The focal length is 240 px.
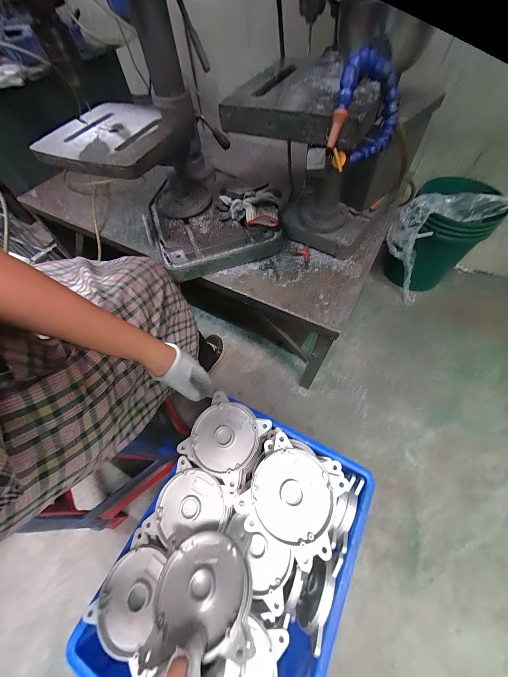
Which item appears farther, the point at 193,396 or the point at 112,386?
the point at 193,396

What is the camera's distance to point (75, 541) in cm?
74.9

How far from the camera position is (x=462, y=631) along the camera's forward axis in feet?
2.047

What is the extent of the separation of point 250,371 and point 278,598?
655 mm

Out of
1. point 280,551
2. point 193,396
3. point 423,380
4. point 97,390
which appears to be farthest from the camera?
point 423,380

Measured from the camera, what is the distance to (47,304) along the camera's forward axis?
0.298 m

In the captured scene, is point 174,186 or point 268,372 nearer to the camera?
point 174,186

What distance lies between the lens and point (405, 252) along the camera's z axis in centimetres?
100.1

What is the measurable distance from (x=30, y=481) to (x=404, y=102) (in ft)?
3.011

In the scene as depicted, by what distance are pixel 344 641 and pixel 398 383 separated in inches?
29.85

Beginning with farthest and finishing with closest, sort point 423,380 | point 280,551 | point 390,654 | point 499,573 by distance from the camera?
1. point 423,380
2. point 499,573
3. point 390,654
4. point 280,551

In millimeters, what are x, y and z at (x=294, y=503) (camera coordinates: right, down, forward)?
(69, 279, 404)

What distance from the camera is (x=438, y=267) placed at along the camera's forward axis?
1.076m

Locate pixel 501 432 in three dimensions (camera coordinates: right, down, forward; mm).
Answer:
(853, 326, 824)

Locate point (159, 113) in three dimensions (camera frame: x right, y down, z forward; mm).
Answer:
(-219, -521, 554)

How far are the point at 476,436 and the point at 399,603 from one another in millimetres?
566

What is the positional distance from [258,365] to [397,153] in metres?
0.769

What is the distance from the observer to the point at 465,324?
3.335 feet

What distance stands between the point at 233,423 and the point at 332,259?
49.2 cm

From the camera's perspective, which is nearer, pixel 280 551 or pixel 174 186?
pixel 280 551

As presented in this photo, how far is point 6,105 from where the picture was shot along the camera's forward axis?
0.776m

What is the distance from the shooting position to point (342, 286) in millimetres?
586

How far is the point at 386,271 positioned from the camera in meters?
1.348
